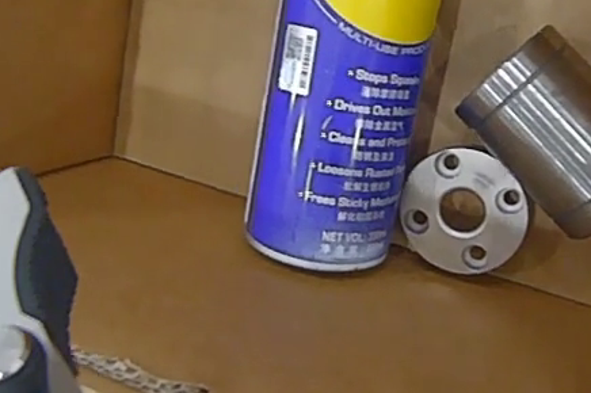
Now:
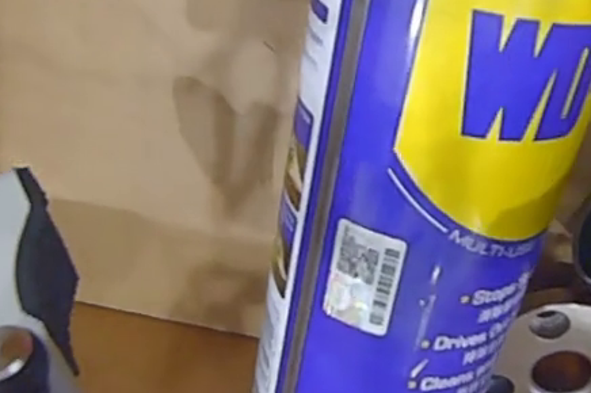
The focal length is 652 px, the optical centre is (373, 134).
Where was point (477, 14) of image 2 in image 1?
out of view
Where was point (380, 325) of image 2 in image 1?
[304, 88]
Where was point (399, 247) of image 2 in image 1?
[313, 34]
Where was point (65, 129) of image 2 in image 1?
[176, 45]
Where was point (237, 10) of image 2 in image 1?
out of view
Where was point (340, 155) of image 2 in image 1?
out of view
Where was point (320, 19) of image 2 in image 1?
out of view
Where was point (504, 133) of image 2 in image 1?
out of view
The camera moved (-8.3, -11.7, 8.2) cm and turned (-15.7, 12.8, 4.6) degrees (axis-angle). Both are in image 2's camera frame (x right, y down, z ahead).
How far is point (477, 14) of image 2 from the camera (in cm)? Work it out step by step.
In image 1: out of view, so can't triangulate
Depth by eye ≈ 10.7 cm
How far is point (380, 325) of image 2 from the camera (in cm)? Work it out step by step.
In image 1: (304, 88)
Lens distortion: small
Corrected for the turn = (304, 88) rotated by (15.7, -12.8, -4.6) degrees = (129, -95)
Shift in y = -95 − 325 = -420 px
Pixels from centre = -95 − 134 = -229 px
Depth = (focal length × move down − pixels from centre × move ahead) ÷ shift = (652 × (-11.7) − (-229) × 8.2) ÷ (-420) = (-7628.4 − (-1877.8)) ÷ (-420) = -5750.6 ÷ (-420) = 13.7 cm
